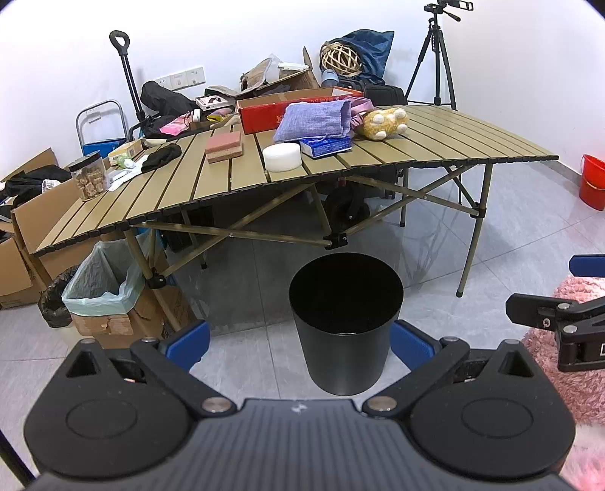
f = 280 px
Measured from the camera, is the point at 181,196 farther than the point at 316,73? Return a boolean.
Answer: False
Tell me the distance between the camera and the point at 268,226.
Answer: 123.1cm.
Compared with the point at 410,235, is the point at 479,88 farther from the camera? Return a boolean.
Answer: True
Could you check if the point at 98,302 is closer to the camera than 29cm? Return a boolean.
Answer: False
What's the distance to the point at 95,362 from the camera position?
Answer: 6.8cm.
